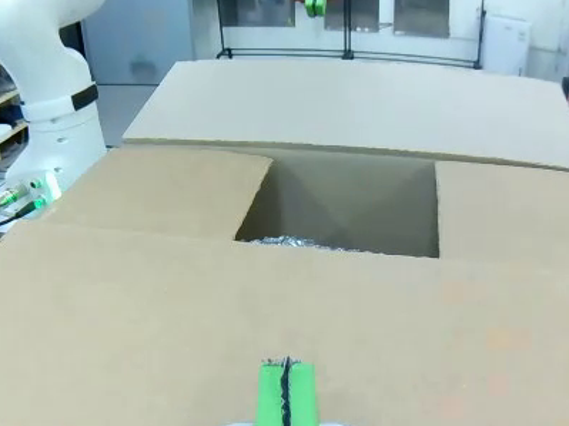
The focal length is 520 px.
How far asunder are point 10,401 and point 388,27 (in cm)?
406.2

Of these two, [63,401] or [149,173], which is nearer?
[63,401]

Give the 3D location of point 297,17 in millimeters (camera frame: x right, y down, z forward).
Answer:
(116, -1594, 4021)

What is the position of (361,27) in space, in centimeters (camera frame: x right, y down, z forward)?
(61.2, -146.2, 387.7)

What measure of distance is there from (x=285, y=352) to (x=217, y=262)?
0.065 m

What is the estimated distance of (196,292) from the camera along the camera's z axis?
214 mm

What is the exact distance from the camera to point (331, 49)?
13.403 feet

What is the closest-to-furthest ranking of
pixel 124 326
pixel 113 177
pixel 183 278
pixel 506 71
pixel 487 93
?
pixel 124 326
pixel 183 278
pixel 113 177
pixel 487 93
pixel 506 71

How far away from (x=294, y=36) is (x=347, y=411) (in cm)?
421.7

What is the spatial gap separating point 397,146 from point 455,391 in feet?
0.671

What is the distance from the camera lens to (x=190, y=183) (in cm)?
31.4

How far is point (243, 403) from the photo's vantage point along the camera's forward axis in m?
0.164

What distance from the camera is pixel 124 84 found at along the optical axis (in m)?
4.041

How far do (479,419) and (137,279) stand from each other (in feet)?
0.503

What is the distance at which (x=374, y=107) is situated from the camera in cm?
36.3

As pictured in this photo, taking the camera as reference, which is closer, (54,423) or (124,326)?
(54,423)

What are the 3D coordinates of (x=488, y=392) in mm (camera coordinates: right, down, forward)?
(71, 61, 161)

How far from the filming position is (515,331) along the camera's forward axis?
18.5cm

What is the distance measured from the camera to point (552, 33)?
3.476 m

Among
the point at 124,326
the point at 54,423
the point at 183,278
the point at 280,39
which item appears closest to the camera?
the point at 54,423

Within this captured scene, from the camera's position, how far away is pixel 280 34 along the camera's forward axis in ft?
13.519

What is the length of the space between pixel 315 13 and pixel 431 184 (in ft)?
0.759

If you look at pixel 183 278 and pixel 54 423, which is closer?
pixel 54 423
